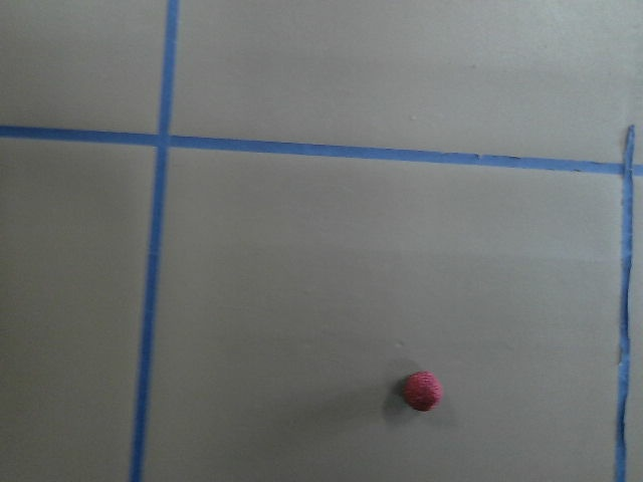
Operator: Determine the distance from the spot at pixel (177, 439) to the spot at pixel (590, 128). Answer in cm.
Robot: 43.6cm
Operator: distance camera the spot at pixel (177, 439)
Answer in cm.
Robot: 37.3cm
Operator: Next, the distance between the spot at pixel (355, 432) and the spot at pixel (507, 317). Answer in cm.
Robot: 15.9cm
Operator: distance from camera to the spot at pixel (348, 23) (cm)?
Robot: 39.9cm
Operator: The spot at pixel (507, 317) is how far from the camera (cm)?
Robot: 39.4cm
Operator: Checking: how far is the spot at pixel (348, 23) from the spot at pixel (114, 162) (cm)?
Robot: 22.8cm
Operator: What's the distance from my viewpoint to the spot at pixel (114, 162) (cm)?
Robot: 38.1cm
